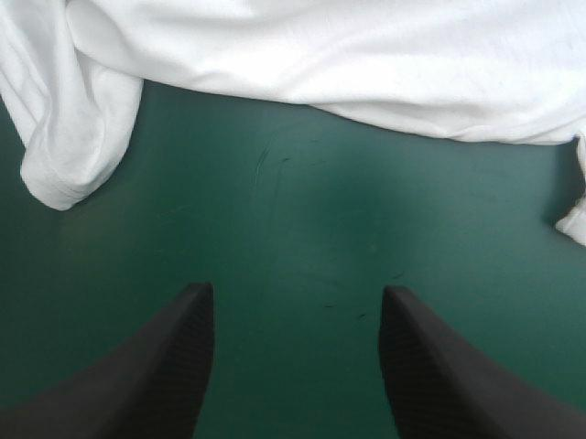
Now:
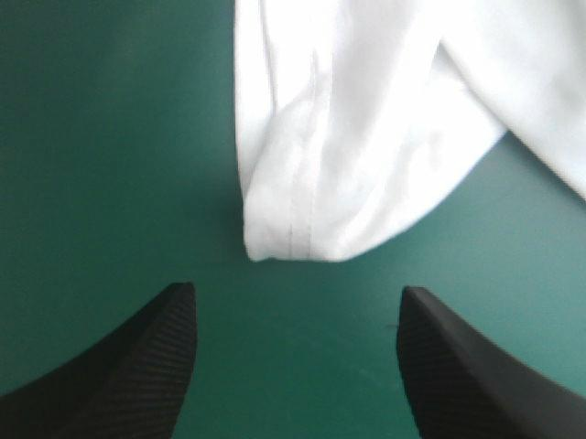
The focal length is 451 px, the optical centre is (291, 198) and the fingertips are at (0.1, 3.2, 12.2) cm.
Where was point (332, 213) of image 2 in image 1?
[61, 157]
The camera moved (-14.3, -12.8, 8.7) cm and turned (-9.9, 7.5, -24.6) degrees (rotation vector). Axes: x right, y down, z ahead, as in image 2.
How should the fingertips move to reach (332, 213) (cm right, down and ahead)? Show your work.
Same point in image 1: (61, 157)
Lens distortion: small
Corrected for the turn = (61, 157) rotated by (9.9, -7.5, 24.6) degrees = (30, -48)
Parallax in x = 30 - 332 = -302 px
Pixels from centre = 30 - 291 = -261 px
Depth = (focal length * move right - pixels from centre * move ahead) / parallax = (451 * (-14.3) - (-261) * 8.7) / (-302) = (-6449.3 - (-2270.7)) / (-302) = -4178.6 / (-302) = 13.8 cm
Right of the camera = (x - centre x) * depth / focal length = (332 - 291) * 13.8 / 451 = 1.3 cm
Down from the camera = (y - centre y) * depth / focal length = (213 - 198) * 13.8 / 451 = 0.5 cm
Offset = (right, down, depth) - fingertips = (1.3, 0.5, 13.8) - (0.1, 3.2, 12.2) = (1.2, -2.7, 1.6) cm
Between the fingers? no
